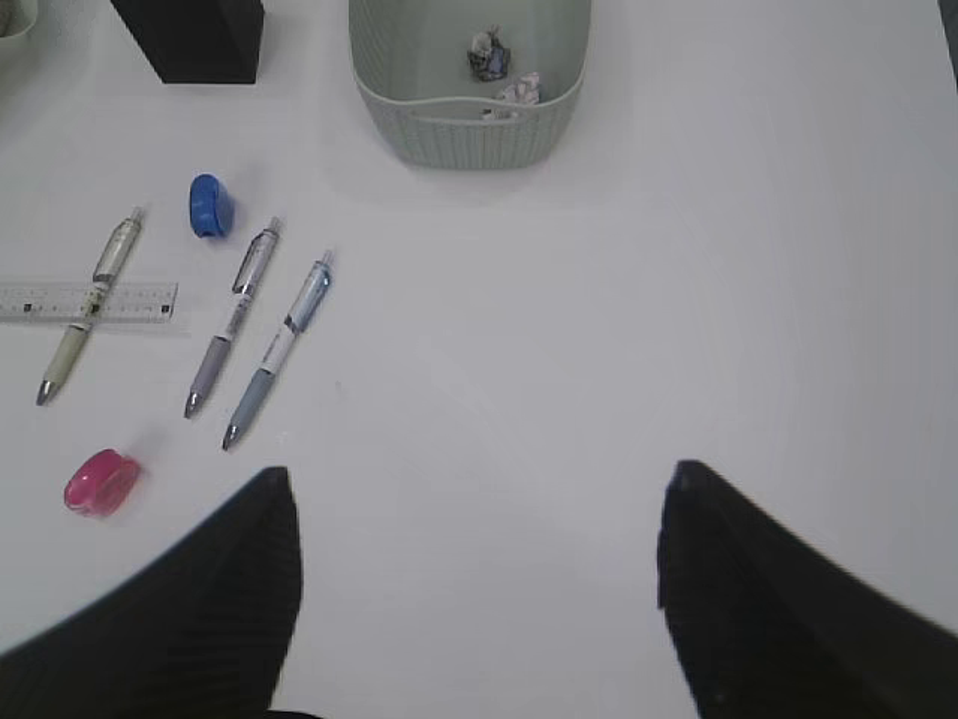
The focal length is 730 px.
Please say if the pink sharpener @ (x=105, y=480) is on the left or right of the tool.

Looks like left.

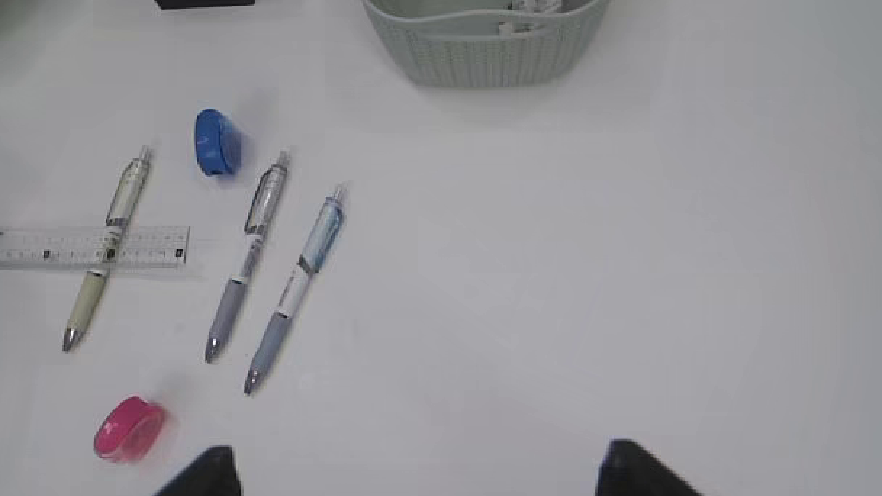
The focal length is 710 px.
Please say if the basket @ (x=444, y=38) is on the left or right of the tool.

Looks like right.

